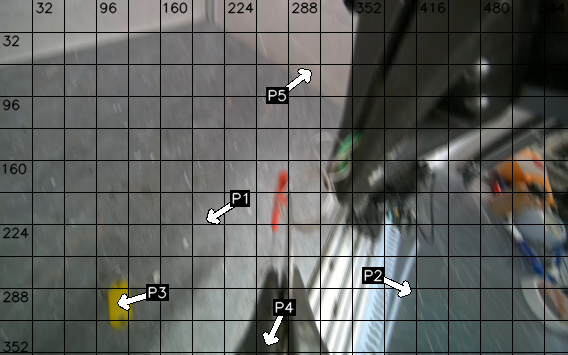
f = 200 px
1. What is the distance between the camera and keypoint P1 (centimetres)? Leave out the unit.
33.9
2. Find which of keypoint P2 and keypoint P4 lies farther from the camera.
keypoint P2
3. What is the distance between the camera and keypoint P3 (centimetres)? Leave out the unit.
24.9
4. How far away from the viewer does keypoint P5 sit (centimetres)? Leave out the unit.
71.2
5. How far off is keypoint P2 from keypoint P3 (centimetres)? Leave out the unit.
45.0
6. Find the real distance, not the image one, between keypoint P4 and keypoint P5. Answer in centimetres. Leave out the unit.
75.3
